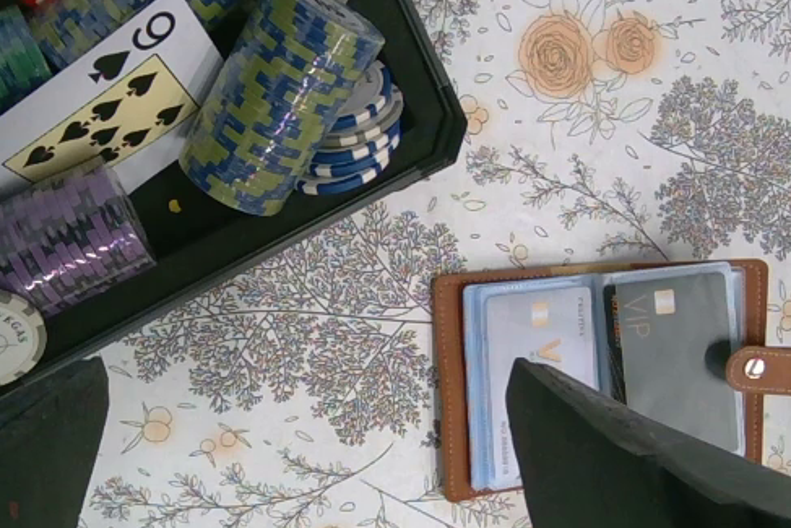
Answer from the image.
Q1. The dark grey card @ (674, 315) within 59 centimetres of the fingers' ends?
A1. yes

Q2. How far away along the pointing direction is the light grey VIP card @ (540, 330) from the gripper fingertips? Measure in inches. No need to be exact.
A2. Estimated 4 inches.

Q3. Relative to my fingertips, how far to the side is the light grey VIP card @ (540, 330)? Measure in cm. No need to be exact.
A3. About 10 centimetres right.

